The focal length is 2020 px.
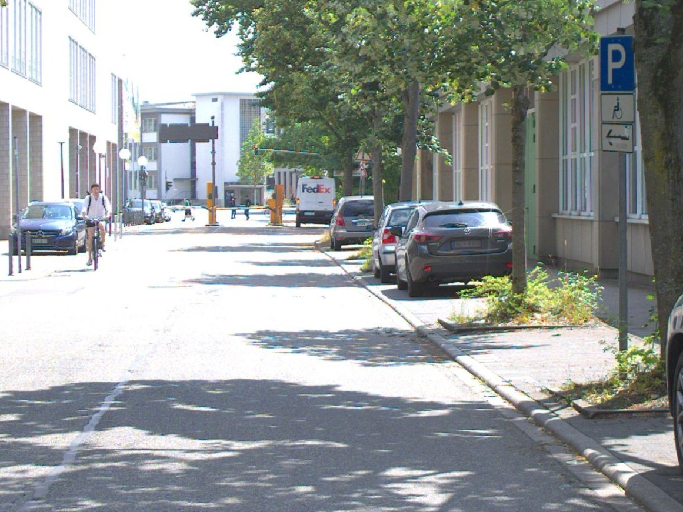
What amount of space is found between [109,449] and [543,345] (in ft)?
31.1

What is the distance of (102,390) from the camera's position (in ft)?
53.1

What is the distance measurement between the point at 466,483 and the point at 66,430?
11.2 ft

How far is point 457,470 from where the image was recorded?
461 inches

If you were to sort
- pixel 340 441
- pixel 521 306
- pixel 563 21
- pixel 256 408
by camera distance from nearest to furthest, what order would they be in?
pixel 340 441
pixel 256 408
pixel 563 21
pixel 521 306

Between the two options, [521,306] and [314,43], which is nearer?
[521,306]

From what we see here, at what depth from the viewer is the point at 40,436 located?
13.1m

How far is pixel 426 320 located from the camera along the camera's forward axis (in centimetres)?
2608

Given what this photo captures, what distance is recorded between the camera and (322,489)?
10721 millimetres

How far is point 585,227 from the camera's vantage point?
4134 centimetres

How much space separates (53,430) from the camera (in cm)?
1341

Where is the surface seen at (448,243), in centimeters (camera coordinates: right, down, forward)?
(163, -20, 3086)

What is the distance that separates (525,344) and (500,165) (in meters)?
37.0

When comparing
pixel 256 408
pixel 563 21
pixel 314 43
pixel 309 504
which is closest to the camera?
pixel 309 504

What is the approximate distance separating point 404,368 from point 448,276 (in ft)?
40.9

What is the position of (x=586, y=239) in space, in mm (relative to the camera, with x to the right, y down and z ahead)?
(4978, -329, 41112)

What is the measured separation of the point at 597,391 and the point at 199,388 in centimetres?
336

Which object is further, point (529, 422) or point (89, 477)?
point (529, 422)

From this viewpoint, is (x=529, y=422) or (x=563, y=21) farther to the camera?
(x=563, y=21)

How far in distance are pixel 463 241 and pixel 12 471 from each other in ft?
64.3

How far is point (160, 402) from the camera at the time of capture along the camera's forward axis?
15175 mm

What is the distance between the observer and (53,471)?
1139 centimetres

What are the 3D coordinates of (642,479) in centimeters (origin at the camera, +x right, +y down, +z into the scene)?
(164, 121, 1106)
